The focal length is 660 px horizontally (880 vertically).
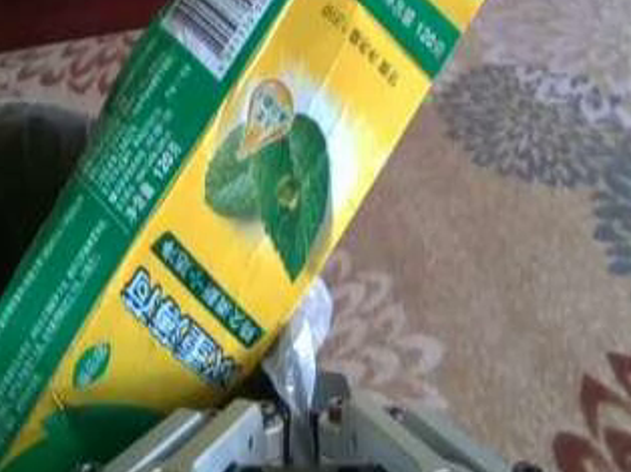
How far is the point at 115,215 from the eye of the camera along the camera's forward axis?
0.534ft

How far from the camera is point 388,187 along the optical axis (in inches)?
35.27

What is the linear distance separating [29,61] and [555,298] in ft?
3.03

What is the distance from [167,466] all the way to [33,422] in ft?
0.16

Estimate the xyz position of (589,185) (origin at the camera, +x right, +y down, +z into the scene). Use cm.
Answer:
(35.9, -5.2, 89.8)

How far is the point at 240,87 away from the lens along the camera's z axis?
16.7 centimetres

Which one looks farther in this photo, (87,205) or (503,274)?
(503,274)

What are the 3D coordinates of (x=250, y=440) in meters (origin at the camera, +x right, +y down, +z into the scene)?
(-0.015, 0.035, 0.154)

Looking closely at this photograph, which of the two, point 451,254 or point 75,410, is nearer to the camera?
point 75,410

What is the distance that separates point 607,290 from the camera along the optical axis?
773mm

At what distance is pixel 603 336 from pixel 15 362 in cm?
68.4

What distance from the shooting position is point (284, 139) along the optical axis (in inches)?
6.70

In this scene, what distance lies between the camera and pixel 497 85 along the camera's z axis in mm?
1066

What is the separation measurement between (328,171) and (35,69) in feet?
3.59

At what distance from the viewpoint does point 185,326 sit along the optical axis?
168mm

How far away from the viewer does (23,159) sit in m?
0.23

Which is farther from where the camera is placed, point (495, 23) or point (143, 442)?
point (495, 23)
